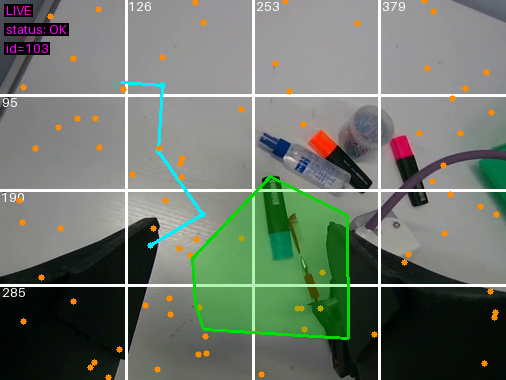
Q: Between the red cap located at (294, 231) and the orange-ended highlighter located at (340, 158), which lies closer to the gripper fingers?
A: red cap
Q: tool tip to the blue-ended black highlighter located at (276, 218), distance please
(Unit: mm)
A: 238
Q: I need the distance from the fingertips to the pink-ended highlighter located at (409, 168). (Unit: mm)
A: 376
